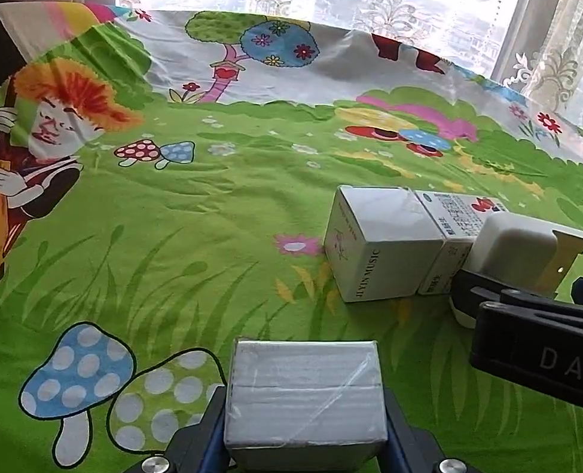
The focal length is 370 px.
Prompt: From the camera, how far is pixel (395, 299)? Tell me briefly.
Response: The camera is 18.0 cm from pixel (395, 299).

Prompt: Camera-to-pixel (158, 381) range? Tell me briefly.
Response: I'd estimate 13.1 cm.

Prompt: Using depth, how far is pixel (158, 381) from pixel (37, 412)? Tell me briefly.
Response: ~5.5 cm

